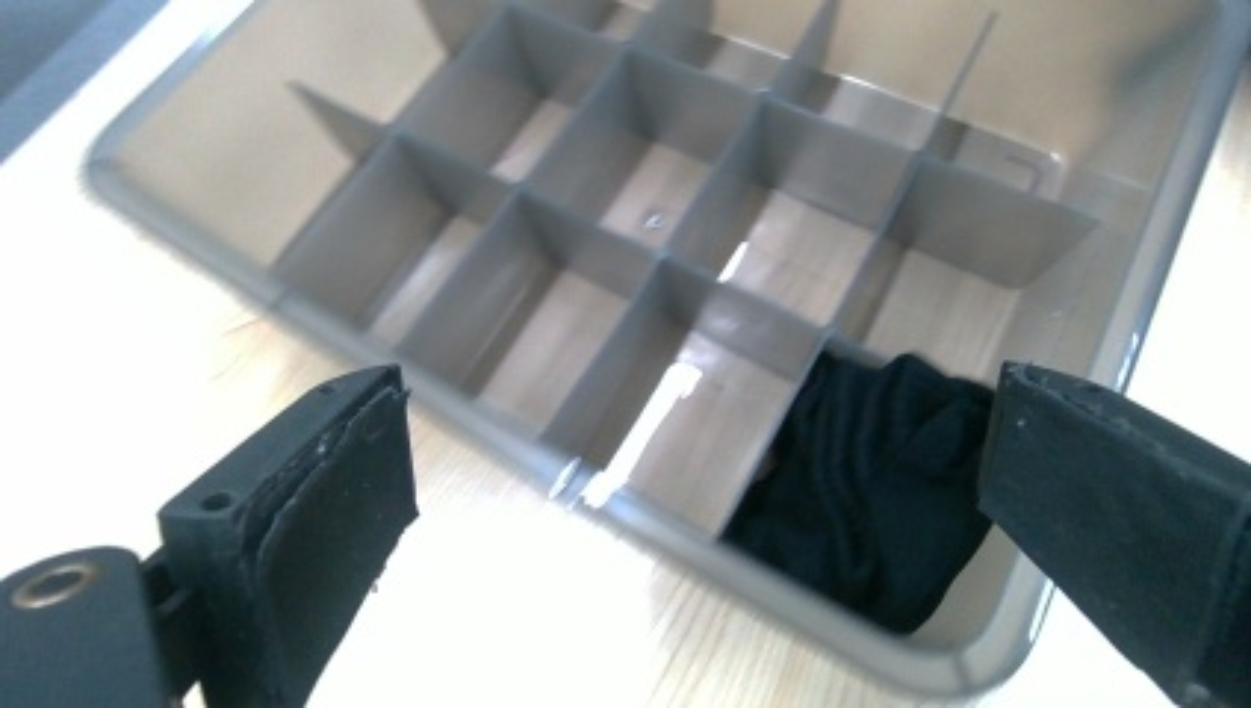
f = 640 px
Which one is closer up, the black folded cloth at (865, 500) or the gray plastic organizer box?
black folded cloth
